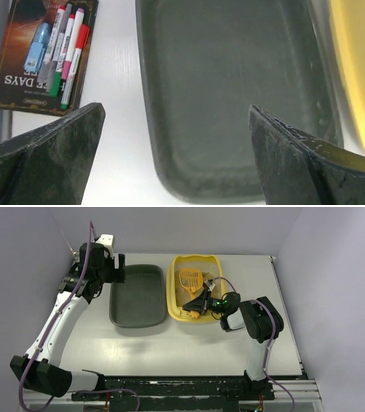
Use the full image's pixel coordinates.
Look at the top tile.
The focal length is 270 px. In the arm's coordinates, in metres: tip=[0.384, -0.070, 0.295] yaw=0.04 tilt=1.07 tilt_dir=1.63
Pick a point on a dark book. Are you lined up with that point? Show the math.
Dark book: at (43, 52)
Spot straight below the gripper: (196, 123)
Gap right in the picture ≈ -0.253 m
Gap up in the picture ≈ 0.118 m
Picture right, in the arm's axes = (cos(yaw), sin(yaw)) = (cos(0.04), sin(0.04)) = (0.999, 0.040)
Picture up, in the arm's axes = (-sin(yaw), cos(yaw)) = (-0.040, 0.999)
Move = gap right * picture right + gap up * picture up = -0.253 * (0.999, 0.040) + 0.118 * (-0.040, 0.999) = (-0.257, 0.108) m
Target = tip + move = (0.384, -0.070) + (-0.257, 0.108) = (0.127, 0.038) m
Distance to move = sqrt((-0.257)^2 + 0.108^2) = 0.279 m
Lined up (within 0.02 m)? 0.279 >= 0.02, so no
